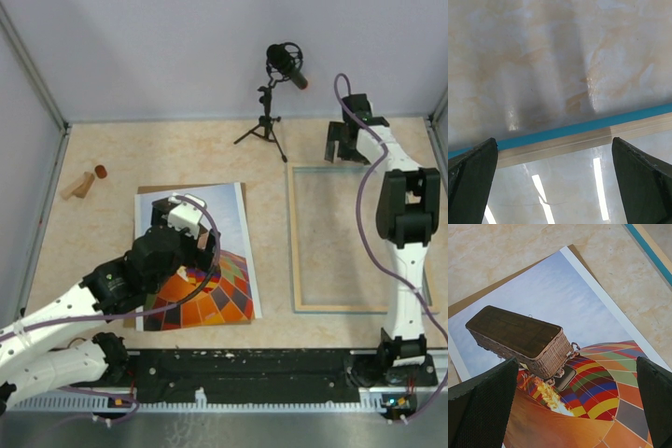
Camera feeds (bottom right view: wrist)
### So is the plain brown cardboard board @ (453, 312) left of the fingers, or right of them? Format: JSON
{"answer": "left"}

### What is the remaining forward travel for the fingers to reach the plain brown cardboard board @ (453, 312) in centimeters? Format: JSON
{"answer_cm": 20.7}

